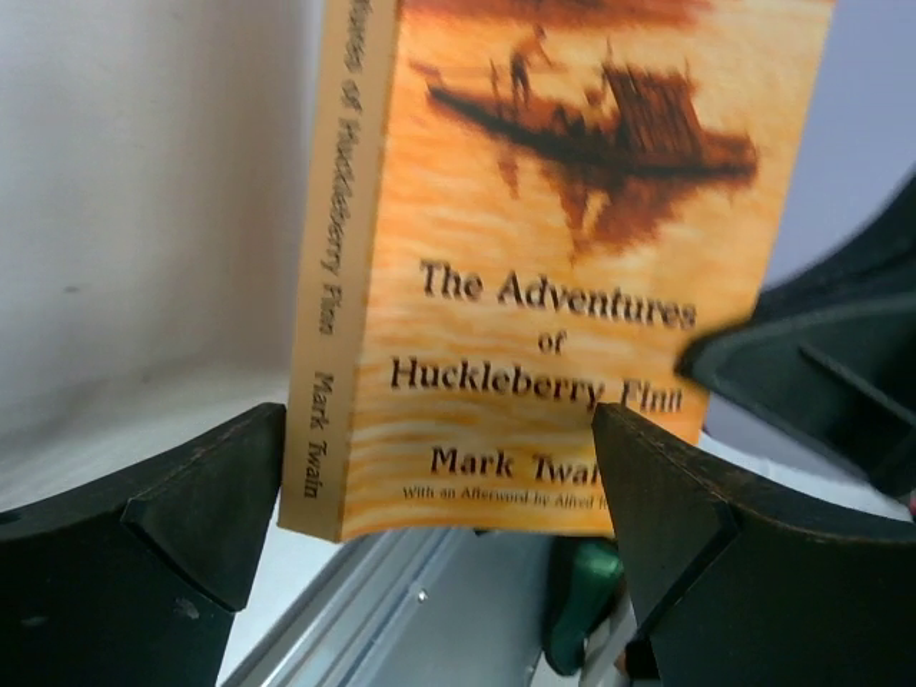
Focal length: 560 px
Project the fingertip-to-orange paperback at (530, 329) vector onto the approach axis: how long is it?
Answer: 1.2 centimeters.
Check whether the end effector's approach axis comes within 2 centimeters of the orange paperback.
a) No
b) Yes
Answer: a
